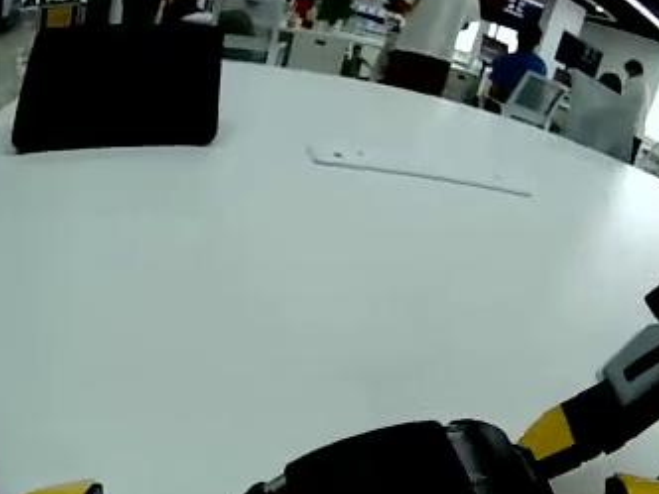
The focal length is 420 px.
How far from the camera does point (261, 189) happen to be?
0.357 m

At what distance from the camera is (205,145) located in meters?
0.417

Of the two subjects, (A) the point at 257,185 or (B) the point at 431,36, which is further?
(B) the point at 431,36

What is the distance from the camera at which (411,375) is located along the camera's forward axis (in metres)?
0.208

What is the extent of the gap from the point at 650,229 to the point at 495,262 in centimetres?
48.6

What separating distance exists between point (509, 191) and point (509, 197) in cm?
2.6

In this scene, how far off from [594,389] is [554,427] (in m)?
0.024

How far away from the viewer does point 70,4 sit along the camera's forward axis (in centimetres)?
442.0

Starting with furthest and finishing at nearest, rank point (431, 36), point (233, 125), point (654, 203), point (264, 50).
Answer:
point (264, 50), point (431, 36), point (654, 203), point (233, 125)

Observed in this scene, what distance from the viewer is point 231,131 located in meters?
0.468

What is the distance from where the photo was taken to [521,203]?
478 millimetres

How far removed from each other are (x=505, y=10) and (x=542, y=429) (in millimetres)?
4833

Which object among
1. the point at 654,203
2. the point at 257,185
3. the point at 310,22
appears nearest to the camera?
the point at 257,185

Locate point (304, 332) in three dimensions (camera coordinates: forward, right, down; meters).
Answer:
(0.222, -0.014, 0.045)

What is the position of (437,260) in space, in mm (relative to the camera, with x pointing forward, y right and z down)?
(313, 82, 10)

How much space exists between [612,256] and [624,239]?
0.365 feet

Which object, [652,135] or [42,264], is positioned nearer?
[42,264]

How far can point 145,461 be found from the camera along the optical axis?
0.464ft

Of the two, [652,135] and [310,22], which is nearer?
[310,22]

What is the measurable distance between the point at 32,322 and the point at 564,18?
7675 millimetres

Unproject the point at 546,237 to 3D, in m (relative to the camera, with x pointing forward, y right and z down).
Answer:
(0.410, 0.231, -0.014)

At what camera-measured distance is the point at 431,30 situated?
2015 millimetres

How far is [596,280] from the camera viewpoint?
35.0 centimetres
